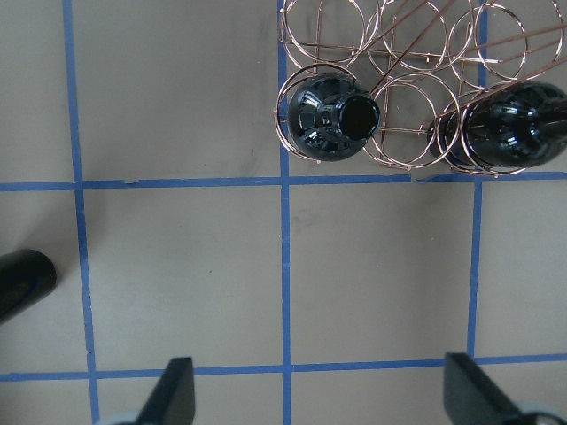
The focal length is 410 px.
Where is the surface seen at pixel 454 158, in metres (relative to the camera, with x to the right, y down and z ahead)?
(0.184, -0.059, 0.450)

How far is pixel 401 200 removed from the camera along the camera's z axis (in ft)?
1.66

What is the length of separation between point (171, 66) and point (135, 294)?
0.908 feet

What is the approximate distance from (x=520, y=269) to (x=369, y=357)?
0.22m

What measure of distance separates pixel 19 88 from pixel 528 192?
2.038 feet

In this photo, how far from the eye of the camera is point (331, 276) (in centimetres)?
51.4

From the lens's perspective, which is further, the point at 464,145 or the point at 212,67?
the point at 212,67

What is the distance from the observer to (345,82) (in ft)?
1.07

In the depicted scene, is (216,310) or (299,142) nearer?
(299,142)

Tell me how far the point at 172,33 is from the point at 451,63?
0.31 m

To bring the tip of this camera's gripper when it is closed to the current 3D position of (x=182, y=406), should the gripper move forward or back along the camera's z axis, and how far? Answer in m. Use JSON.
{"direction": "back", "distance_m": 0.030}

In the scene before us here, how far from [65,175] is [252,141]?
0.23 metres

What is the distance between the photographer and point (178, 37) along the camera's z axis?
472 mm

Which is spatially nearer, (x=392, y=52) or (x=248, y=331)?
(x=392, y=52)

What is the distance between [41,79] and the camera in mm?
472

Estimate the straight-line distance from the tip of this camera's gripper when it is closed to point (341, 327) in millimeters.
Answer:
378

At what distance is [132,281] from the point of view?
50.6 cm

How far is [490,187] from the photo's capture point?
0.51m

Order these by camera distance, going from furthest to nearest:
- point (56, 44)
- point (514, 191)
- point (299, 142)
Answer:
point (514, 191)
point (56, 44)
point (299, 142)

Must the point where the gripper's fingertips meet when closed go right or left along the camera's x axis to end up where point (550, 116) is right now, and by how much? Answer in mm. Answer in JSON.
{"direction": "right", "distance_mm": 188}

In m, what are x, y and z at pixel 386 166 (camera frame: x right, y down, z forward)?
(0.114, -0.051, 0.463)

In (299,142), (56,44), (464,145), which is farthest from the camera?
(56,44)

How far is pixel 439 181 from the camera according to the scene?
50.4cm

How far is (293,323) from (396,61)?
34.1cm

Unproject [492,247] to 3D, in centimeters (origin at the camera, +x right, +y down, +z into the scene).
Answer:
(26.0, 4.4, 51.7)

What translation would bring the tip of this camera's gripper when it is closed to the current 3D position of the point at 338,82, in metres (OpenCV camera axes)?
(0.031, -0.161, 0.166)

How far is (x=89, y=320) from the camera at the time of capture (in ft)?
1.67
